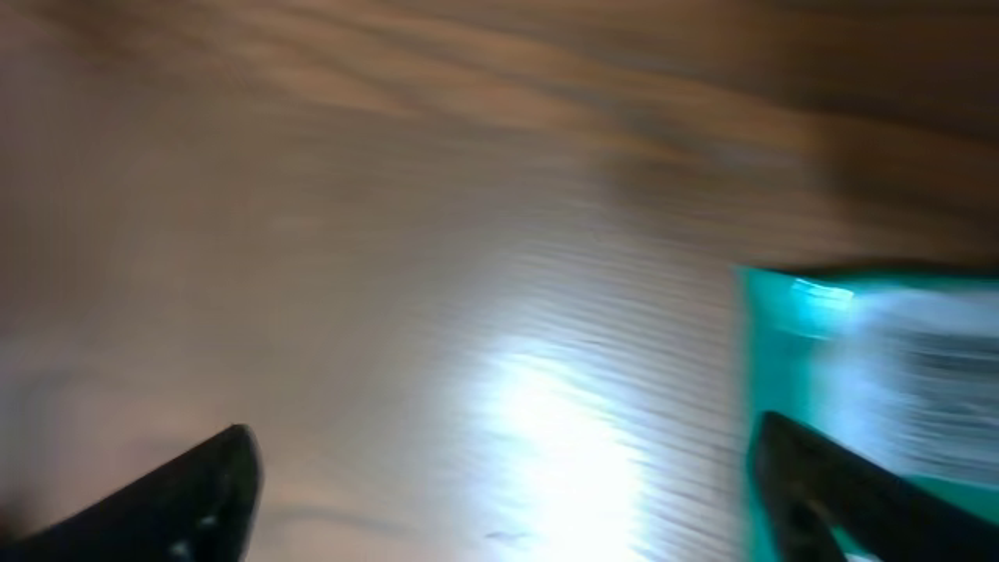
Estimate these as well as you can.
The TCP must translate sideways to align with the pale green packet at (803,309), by 9.2 cm right.
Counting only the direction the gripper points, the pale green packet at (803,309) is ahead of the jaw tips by 6.2 cm.
